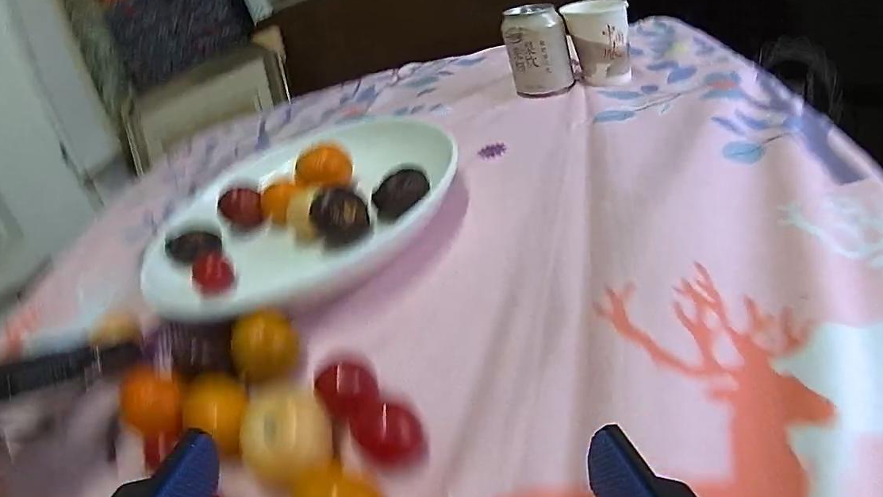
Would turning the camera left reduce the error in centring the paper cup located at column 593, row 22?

no

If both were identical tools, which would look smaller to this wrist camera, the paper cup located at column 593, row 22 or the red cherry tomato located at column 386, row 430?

the paper cup

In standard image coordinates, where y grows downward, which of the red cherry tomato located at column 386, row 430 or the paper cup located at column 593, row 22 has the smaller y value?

the paper cup

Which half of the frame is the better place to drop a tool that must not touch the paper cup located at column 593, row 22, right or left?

left

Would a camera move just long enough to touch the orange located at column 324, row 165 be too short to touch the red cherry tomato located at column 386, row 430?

no

